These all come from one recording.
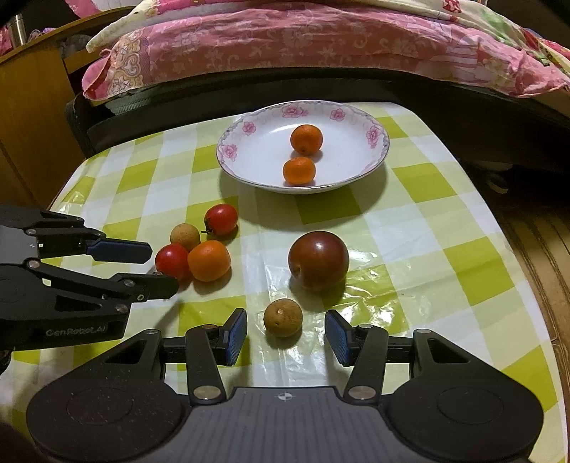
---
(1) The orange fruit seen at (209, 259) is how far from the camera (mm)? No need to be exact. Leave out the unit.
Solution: 192
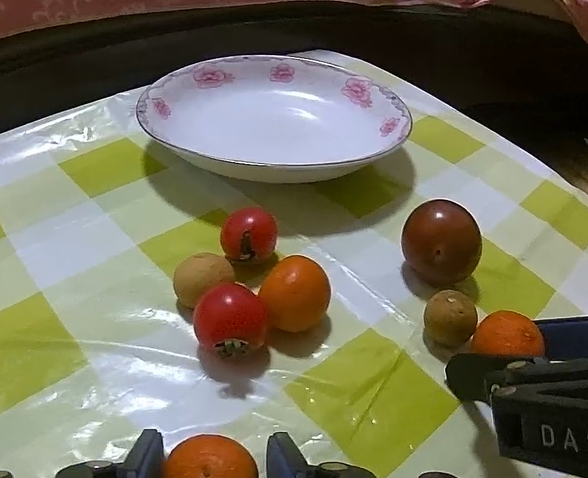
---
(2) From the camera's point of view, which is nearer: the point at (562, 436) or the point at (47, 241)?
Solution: point at (562, 436)
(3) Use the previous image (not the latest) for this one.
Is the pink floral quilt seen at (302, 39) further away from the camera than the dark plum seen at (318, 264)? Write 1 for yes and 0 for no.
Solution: 1
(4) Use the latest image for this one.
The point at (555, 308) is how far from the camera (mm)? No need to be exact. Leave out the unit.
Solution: 234
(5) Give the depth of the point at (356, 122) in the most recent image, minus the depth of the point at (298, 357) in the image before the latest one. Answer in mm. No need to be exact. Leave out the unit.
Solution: 185
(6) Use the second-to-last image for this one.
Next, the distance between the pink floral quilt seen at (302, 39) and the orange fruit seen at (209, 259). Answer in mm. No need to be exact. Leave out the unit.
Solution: 327
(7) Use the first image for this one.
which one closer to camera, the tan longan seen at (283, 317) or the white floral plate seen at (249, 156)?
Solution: tan longan
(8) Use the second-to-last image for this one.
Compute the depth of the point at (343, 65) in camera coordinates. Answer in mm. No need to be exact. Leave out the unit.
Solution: 311
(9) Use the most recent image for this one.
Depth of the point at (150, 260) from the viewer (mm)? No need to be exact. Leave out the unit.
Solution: 231
